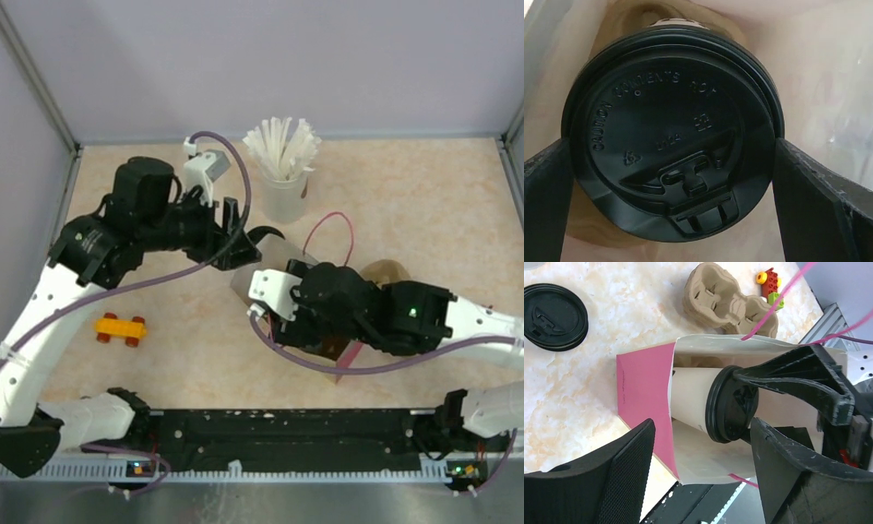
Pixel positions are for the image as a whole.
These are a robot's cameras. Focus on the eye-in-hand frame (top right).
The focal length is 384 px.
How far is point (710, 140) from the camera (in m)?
0.14
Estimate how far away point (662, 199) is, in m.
0.15
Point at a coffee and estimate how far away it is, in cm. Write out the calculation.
Location: (668, 113)
Opposite edges: (643, 30), (706, 236)
Span in the image = √((706 - 643)² + (236 - 30)²) = 215 px
True span ≈ 8.4 cm
Distance = focal length × true span / span in the image = 384 × 8.4 / 215 = 15.0 cm
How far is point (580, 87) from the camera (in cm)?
13.8
